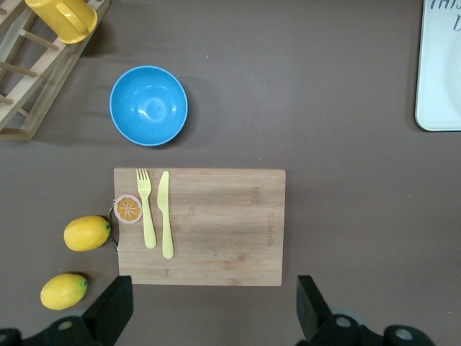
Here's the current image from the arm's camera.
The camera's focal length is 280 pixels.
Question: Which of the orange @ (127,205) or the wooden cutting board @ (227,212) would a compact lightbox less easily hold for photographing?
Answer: the wooden cutting board

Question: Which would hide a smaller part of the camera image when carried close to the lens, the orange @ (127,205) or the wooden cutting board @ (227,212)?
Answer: the orange

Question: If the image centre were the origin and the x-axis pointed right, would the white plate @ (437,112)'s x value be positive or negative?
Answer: positive

